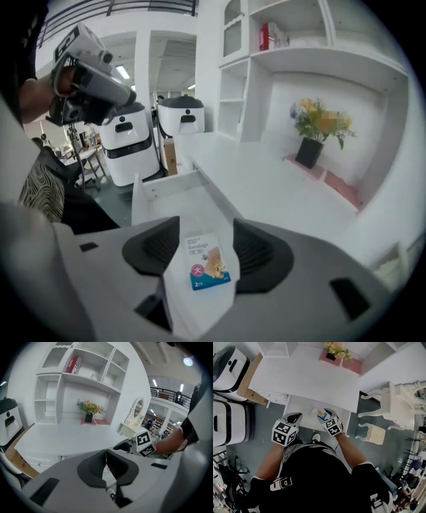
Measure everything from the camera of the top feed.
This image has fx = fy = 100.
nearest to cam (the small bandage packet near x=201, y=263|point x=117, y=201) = small bandage packet near x=201, y=263
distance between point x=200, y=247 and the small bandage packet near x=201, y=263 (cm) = 4.4
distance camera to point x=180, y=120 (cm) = 97.9
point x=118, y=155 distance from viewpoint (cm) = 80.3
